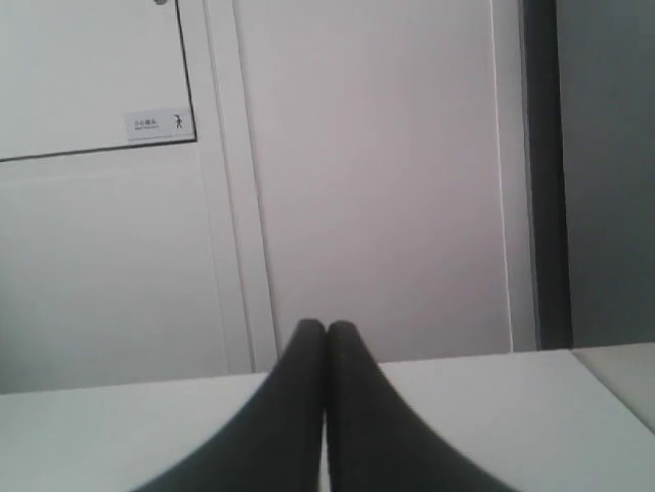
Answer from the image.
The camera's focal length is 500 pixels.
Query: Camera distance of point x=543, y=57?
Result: Close to 99.2 centimeters.
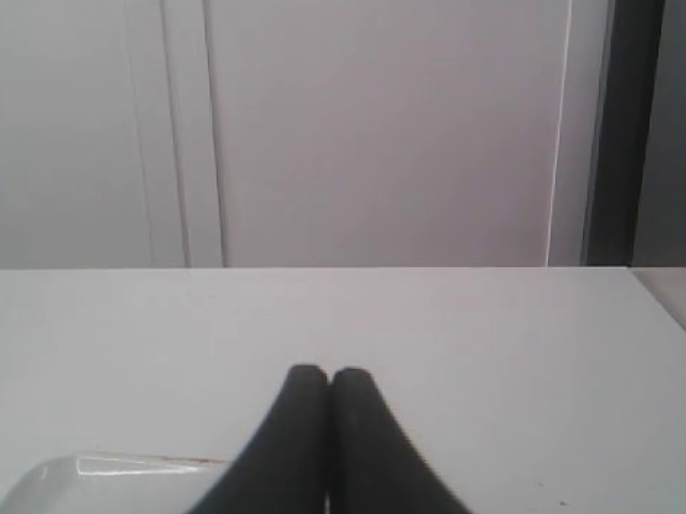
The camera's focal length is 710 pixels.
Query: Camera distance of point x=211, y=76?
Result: Close to 107.6 centimeters.
